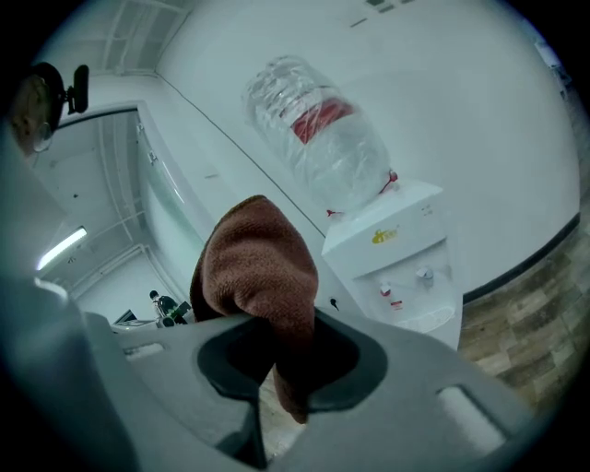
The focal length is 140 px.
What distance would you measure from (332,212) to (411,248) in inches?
8.83

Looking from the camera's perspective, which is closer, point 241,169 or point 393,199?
point 393,199

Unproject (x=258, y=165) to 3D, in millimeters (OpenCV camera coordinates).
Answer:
(-173, -336, 598)

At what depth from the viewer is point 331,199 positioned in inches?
13.06

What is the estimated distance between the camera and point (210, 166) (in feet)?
2.261

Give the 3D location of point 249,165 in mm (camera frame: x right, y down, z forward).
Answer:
(-223, -347, 612)

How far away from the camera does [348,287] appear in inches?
13.58

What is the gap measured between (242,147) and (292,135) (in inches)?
17.86

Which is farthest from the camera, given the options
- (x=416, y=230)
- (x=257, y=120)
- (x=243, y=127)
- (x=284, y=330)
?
(x=243, y=127)

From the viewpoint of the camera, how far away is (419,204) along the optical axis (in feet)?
0.650

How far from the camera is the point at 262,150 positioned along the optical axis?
1.827 ft

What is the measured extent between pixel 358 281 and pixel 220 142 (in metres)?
0.879

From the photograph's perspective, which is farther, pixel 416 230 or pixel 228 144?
pixel 228 144

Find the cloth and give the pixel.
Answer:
(263, 272)

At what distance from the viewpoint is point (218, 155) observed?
0.645m

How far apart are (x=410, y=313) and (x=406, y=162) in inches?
19.57

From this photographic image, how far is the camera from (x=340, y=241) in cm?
29.8

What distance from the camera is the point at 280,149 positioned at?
31.0 cm
